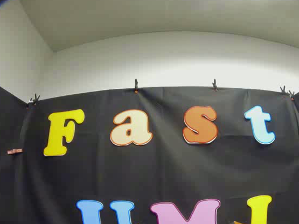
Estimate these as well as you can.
Going by depth from the camera, is the spot at 138,86 the nearer one relative to the spot at 289,204? True or false?
False
How much greater is the camera distance to the spot at 278,88 than to the spot at 298,186, in millimetres?
Approximately 418 millimetres
Using depth, how far is the spot at 223,215 from the spot at 138,86, in millimetres?
Approximately 1019 millimetres
